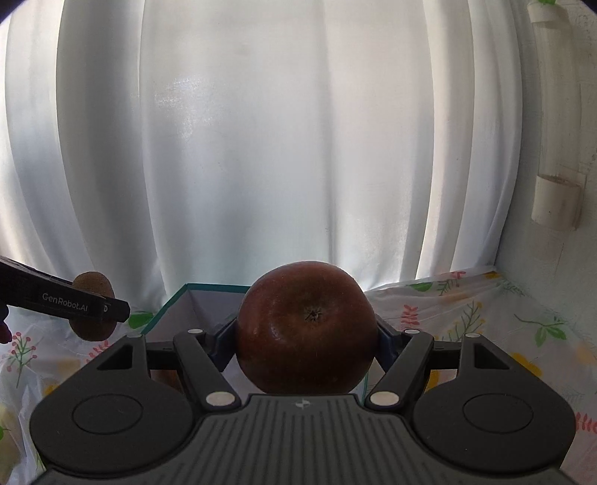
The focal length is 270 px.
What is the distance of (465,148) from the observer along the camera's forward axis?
1.335 feet

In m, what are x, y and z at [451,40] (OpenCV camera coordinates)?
(0.248, -0.350, 0.311)

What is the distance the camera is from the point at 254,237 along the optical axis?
1.518 feet

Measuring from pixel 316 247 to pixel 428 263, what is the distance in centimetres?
24.4

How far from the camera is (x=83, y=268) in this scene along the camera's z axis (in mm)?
432

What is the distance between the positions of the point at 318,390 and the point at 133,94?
0.448m

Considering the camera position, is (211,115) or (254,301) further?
(211,115)

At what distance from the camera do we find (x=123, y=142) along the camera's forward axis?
34.7 cm

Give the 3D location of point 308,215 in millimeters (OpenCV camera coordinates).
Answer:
(11, -59, 454)

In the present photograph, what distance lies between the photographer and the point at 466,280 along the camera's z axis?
0.532 m

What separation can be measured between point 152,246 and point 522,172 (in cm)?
73.2

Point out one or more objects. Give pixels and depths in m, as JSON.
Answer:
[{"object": "red apple", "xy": [306, 332], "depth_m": 0.095}]

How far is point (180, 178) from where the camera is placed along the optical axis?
0.387m

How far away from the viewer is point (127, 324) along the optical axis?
18.40 inches

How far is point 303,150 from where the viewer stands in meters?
0.399

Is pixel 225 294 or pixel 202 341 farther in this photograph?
pixel 225 294

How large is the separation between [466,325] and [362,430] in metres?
0.476

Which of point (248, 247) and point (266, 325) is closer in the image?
point (266, 325)
